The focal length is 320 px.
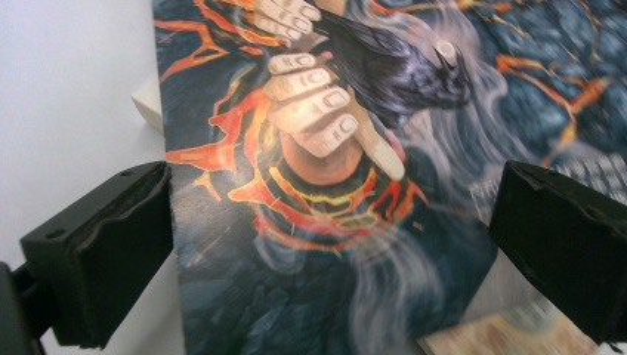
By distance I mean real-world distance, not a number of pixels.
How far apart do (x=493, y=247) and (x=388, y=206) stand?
0.031 meters

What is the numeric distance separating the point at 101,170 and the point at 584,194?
144 mm

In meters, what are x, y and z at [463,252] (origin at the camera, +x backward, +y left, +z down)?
(-0.084, -0.040, 0.020)

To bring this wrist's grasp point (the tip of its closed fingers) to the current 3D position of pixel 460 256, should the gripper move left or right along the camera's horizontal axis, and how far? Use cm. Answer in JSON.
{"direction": "right", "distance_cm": 2.9}

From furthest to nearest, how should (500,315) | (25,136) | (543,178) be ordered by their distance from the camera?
(25,136), (500,315), (543,178)

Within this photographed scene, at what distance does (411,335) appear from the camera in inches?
3.07

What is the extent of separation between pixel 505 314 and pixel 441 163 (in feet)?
0.163

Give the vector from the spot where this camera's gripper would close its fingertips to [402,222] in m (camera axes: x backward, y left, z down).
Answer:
(0.028, -0.014, 0.010)

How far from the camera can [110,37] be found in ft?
0.445

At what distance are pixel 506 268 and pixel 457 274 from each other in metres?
0.016

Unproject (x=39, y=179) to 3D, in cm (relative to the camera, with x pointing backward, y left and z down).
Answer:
(-11.2, 9.6, 0.1)

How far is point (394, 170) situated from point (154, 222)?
62 mm

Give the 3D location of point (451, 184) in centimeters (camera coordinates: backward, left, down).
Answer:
(-8.9, -3.9, 0.2)

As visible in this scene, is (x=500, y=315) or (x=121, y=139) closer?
(x=500, y=315)

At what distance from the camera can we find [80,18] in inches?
5.39

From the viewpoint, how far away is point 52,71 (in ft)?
0.415

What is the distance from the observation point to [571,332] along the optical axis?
0.097m

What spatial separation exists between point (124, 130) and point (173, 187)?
6.1cm

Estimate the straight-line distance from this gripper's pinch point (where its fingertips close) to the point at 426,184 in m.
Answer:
0.032

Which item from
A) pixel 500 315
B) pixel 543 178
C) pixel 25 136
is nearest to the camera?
pixel 543 178

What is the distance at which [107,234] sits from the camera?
61 millimetres

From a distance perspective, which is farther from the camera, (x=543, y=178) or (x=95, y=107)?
(x=95, y=107)

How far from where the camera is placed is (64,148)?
0.117 meters

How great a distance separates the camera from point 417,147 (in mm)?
91

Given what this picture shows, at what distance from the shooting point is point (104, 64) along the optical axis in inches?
5.16

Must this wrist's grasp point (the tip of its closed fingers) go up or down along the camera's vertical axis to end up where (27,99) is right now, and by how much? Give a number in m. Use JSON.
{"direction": "up", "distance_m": 0.032}

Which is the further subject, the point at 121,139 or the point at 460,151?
the point at 121,139
